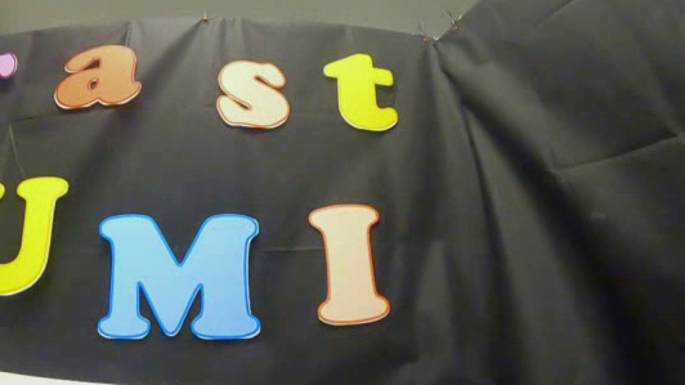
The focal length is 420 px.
Q: What's the range from the camera to point column 538, row 349?
(1) 13.8 in
(2) 29.5 in
(3) 6.4 in
A: (2)
Q: In the actual world, point column 231, row 313 is how far from point column 37, row 3?
(1) 29.7 in
(2) 55.3 in
(3) 102.9 in
(4) 191.4 in
A: (3)
Q: How far away from the viewer does point column 37, row 3 sit?
(1) 73.7 in
(2) 463.4 in
(3) 251.1 in
(4) 136.1 in
A: (1)
Q: Would you say point column 10, row 220 is behind point column 461, row 175, depth-wise, from the camera's view?
(1) Yes
(2) No
A: (2)
Q: What's the depth of point column 231, row 313 in this frame?
(1) 31.0 in
(2) 56.6 in
A: (1)
